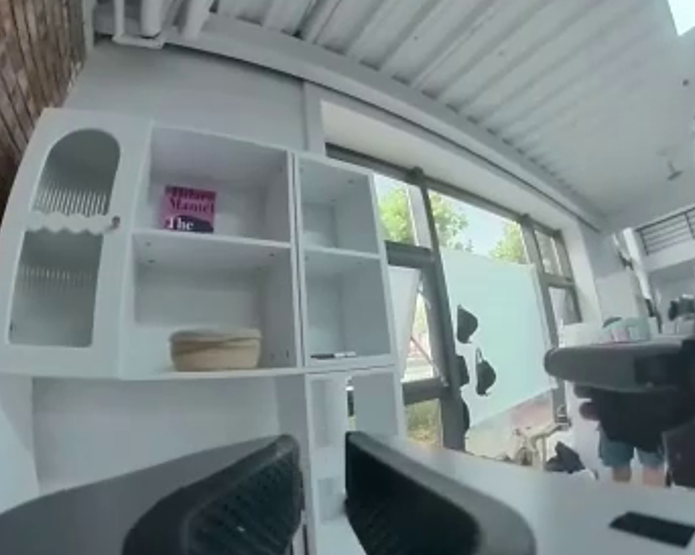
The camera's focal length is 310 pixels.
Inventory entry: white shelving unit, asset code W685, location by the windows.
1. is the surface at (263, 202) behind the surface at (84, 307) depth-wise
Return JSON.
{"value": true}
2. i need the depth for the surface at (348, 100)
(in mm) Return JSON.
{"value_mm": 1632}
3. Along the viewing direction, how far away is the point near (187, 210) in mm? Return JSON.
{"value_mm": 849}
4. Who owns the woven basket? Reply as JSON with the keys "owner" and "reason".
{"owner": null, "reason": "I can't tell who owns the basket from a photo."}
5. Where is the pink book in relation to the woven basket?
The pink book is on the shelf above the woven basket.
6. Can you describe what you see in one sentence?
A white shelving unit holding a few items stands beside large windows in a bright room, with dark gripper jaws in the foreground and a person's legs partly visible at the right.
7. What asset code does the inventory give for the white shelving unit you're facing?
The inventory gives its asset code as W685.
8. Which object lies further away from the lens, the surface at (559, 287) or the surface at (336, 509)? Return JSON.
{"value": "surface at (559, 287)"}
